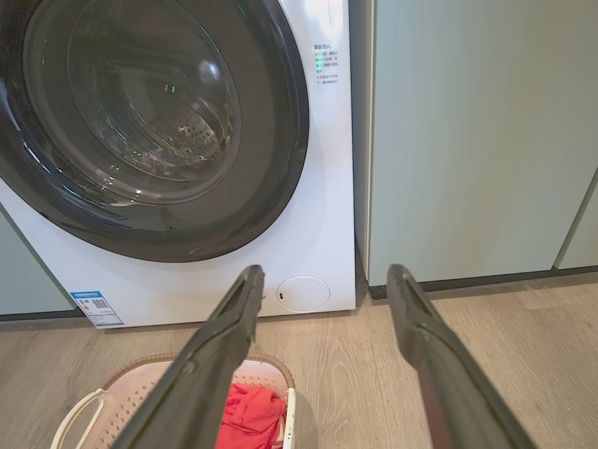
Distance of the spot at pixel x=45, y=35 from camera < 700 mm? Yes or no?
yes
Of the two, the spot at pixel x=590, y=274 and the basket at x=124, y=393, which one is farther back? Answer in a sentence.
Of the spot at pixel x=590, y=274 and the basket at x=124, y=393, the more distant from the viewpoint is the spot at pixel x=590, y=274.
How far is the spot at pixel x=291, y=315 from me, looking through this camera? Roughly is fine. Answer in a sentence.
The spot at pixel x=291, y=315 lies at roughly 72 cm from the camera.
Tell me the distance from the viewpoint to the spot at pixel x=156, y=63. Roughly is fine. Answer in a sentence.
The range from the camera to the spot at pixel x=156, y=63 is 42 cm.
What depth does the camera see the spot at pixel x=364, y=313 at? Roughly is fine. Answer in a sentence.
The distance between the lens and the spot at pixel x=364, y=313 is 70 cm.
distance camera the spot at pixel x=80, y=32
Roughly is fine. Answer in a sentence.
The distance between the lens and the spot at pixel x=80, y=32 is 40 cm.
